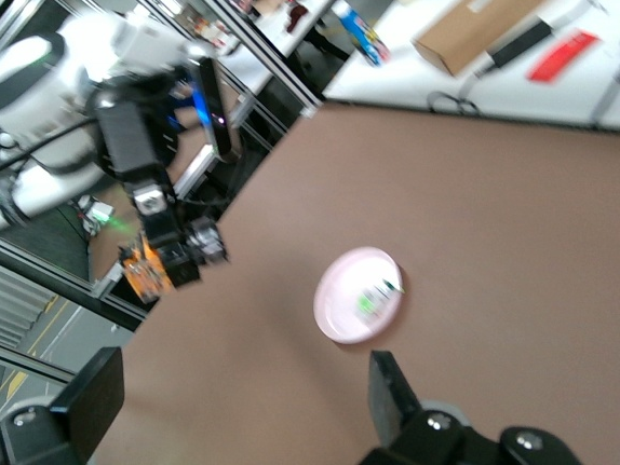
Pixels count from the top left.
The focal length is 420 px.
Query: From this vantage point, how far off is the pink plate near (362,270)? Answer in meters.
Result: 0.790 m
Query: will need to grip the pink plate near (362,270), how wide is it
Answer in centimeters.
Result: 17.8 cm
